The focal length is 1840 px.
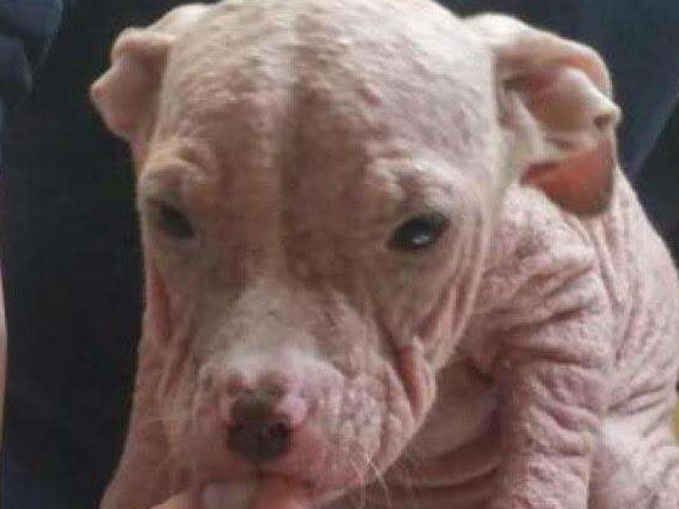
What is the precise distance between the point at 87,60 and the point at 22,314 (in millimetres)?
167

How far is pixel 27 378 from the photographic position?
1.19 metres

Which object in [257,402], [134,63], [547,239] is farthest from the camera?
[547,239]

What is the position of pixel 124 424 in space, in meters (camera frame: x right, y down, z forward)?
(-0.14, 0.11, 1.17)

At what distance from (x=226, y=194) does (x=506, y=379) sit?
300 millimetres

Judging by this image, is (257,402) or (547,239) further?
(547,239)

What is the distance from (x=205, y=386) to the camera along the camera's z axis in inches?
25.9

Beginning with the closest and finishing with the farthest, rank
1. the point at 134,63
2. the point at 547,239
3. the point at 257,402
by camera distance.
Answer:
1. the point at 257,402
2. the point at 134,63
3. the point at 547,239

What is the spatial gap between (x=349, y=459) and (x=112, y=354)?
522mm

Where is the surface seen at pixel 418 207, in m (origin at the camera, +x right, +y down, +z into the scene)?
(0.03, -0.02, 0.70)

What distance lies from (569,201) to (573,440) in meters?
0.14

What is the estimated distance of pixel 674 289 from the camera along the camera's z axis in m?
1.19

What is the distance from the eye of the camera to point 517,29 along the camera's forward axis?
2.69ft

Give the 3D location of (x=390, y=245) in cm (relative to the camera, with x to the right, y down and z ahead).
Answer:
(2, 0, 70)

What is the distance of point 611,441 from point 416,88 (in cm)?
38

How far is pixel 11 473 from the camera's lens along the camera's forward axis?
1.19m

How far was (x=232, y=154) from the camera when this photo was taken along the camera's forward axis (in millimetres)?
687

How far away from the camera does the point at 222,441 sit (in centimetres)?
65

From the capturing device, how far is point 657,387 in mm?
1108

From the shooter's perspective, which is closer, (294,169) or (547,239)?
(294,169)

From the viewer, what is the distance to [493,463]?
962 mm

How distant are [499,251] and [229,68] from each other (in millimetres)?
240
